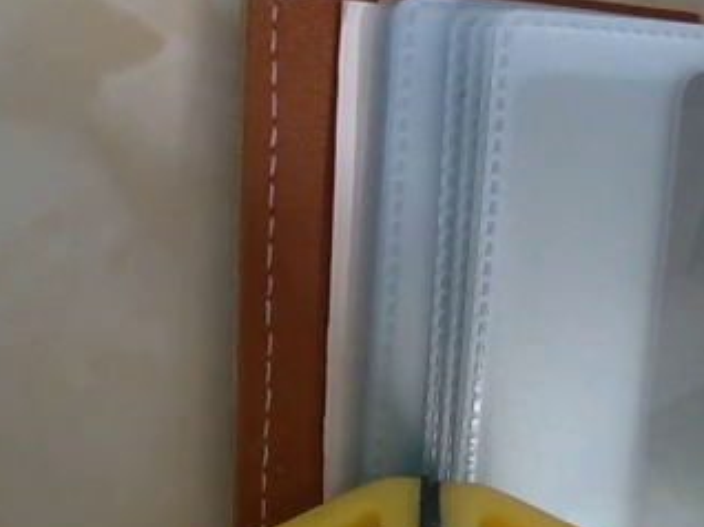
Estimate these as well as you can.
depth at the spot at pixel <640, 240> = 9.4 cm
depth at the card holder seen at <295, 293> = 8.9 cm
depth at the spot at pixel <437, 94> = 8.7 cm
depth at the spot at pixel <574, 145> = 8.9 cm
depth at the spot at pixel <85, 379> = 8.9 cm
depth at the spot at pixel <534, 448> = 9.4 cm
